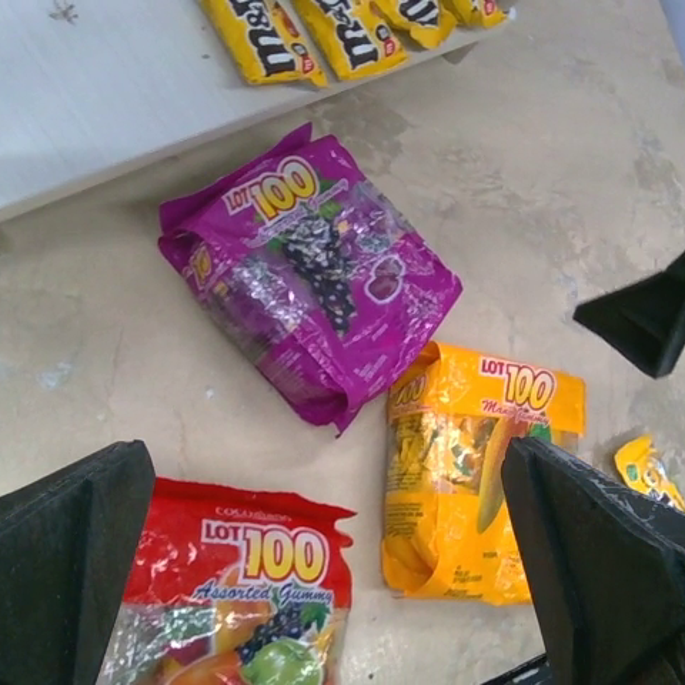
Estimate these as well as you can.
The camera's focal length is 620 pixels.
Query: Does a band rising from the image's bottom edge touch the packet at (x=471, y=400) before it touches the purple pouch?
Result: Yes
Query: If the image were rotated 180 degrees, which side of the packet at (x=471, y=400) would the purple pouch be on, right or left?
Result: Right
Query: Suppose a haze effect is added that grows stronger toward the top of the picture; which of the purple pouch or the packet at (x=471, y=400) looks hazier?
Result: The purple pouch
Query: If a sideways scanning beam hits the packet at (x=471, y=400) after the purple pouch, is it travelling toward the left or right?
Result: Right
